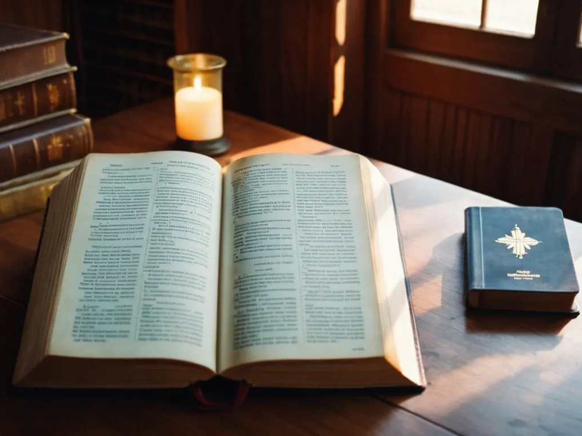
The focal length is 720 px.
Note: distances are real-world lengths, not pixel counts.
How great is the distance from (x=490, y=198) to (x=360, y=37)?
0.89 meters

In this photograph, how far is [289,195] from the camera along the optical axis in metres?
0.96

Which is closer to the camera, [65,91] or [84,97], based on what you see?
[65,91]

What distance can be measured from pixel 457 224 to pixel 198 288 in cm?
47

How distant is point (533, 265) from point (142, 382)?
0.51 metres

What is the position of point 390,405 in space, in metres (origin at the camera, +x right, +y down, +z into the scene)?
(0.10, 0.20, 0.76)

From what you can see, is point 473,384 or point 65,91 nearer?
point 473,384

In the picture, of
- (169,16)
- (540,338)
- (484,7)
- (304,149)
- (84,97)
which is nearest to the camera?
(540,338)

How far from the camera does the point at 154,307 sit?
0.77 metres

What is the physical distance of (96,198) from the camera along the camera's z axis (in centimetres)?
93

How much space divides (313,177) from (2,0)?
61.4 inches

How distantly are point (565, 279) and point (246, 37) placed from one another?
4.62 ft

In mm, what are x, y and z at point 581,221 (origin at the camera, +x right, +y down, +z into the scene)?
(702, 9, 1749)

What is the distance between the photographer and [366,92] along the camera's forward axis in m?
2.02

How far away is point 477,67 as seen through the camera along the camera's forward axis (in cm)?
179

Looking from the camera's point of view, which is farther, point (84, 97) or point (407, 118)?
point (84, 97)

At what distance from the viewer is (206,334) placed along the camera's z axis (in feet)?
2.46

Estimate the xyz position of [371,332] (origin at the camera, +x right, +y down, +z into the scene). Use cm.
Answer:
(8, 12, 76)

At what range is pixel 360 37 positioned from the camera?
193 centimetres

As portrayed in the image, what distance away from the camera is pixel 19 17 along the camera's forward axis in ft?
7.28

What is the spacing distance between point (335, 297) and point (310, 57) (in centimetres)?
123

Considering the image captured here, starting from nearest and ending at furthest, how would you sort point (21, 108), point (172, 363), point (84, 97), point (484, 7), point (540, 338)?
1. point (172, 363)
2. point (540, 338)
3. point (21, 108)
4. point (484, 7)
5. point (84, 97)

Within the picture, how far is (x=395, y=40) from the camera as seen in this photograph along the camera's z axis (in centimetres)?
195
